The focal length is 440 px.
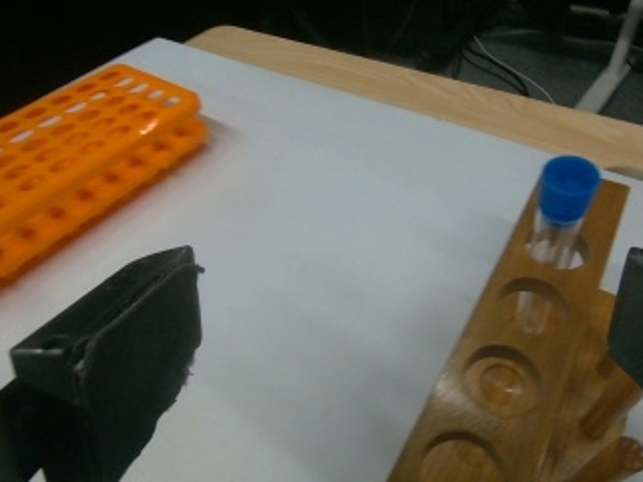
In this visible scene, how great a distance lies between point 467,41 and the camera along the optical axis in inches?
66.91

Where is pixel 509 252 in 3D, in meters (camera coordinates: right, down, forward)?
(0.071, 0.004, 0.158)

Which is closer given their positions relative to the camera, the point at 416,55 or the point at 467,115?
the point at 467,115

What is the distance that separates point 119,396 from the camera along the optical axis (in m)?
0.065

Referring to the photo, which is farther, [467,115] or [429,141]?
[467,115]

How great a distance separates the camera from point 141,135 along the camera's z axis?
0.330 m

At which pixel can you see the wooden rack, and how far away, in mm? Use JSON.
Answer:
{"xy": [537, 370], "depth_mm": 127}

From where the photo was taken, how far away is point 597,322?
8.05 inches

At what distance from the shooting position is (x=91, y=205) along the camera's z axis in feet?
1.071

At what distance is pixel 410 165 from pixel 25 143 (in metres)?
0.286

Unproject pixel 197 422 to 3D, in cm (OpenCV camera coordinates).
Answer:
(-6.2, 9.2, 22.5)

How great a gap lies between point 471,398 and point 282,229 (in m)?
0.201

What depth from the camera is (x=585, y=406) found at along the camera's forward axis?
182 millimetres

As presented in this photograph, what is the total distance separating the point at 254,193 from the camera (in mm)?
336

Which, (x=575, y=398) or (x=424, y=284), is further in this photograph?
(x=424, y=284)

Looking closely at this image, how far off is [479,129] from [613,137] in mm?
110

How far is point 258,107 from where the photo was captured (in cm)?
41.9

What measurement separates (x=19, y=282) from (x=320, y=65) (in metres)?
0.358
